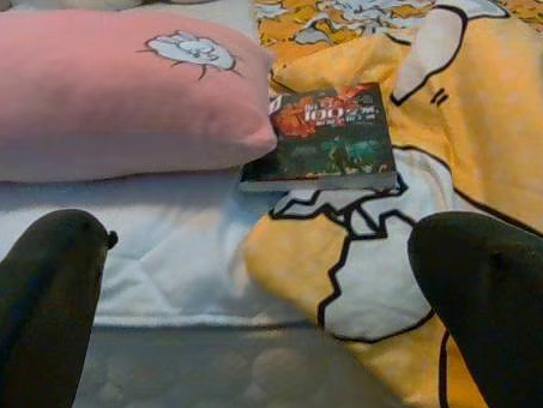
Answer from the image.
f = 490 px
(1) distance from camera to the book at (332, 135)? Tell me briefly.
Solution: 489 mm from the camera.
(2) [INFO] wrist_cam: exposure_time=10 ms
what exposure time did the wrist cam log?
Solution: The wrist cam logged an exposure time of 10 ms.
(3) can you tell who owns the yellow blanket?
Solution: No, the photo doesn't show who owns it.
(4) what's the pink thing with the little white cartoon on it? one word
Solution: Pillow
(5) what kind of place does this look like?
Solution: It looks like a bed with white and yellow cartoon-print bedding.
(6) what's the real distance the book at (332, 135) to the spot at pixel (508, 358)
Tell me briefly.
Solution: Around 420 mm, point to point.
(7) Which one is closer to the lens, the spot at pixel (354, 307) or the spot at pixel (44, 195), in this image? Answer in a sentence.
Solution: It looks like the spot at pixel (354, 307) is nearer.
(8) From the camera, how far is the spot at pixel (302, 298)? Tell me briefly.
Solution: 381 mm, roughly.
